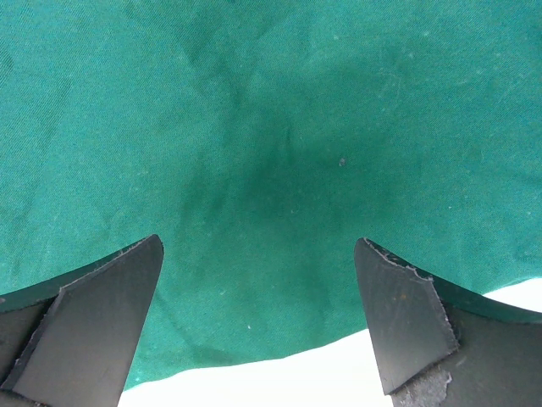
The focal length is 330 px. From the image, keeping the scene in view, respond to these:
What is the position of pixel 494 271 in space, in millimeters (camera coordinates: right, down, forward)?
(133, 38, 196)

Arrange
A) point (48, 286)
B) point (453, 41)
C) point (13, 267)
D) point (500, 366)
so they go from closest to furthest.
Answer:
1. point (500, 366)
2. point (48, 286)
3. point (453, 41)
4. point (13, 267)

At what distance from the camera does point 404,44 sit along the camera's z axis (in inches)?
6.57

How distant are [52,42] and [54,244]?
0.110 meters

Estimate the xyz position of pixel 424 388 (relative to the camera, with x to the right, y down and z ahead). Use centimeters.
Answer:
(3.9, 4.6, 8.3)

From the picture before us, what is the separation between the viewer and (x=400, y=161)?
18.5 cm

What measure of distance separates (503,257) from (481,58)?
0.112m

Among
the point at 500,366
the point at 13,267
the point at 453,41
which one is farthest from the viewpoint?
the point at 13,267

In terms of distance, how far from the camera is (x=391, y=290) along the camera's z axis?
10.6cm

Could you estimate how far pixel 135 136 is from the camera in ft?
0.589

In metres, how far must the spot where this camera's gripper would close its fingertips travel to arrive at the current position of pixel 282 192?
0.053

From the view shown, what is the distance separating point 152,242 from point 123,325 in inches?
1.43

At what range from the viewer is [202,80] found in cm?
17.3

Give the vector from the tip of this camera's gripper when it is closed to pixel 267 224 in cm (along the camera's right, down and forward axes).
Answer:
(0.4, -0.7, 4.9)

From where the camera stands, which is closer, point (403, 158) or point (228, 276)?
point (403, 158)

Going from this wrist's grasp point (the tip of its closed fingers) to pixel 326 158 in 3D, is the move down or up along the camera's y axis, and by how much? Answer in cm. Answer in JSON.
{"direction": "up", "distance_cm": 4.5}

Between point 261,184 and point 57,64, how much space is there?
0.403 ft

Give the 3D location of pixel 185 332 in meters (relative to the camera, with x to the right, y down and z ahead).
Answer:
(-0.057, 0.082, 0.218)

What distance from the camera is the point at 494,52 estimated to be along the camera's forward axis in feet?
0.531

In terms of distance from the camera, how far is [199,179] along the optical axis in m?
0.188

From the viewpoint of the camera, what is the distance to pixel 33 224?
190 mm

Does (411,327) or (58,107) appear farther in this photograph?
(58,107)

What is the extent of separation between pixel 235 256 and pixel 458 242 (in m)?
0.133

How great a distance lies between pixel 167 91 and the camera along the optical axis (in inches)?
6.83

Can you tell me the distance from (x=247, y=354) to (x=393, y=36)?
21.1 centimetres

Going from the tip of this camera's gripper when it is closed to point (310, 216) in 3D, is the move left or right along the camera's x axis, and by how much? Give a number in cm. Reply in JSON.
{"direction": "right", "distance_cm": 3.0}
